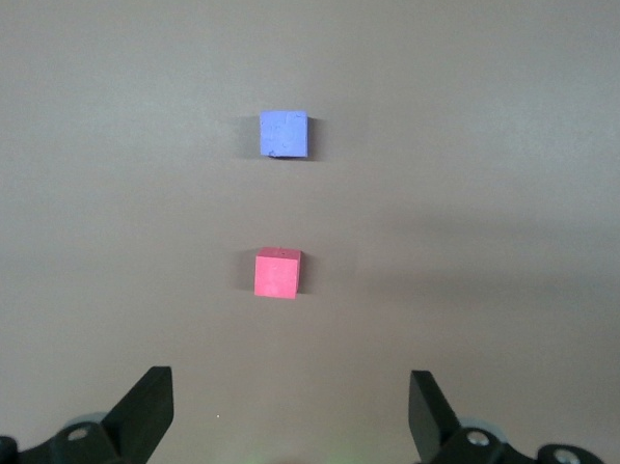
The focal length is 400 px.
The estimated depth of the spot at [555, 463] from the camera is 9.2 cm.
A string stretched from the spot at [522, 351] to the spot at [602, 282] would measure 16.3 cm.
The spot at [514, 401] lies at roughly 65.7 cm from the camera.
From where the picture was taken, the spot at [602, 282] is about 61.6 cm away.
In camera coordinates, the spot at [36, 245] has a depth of 64.7 cm.
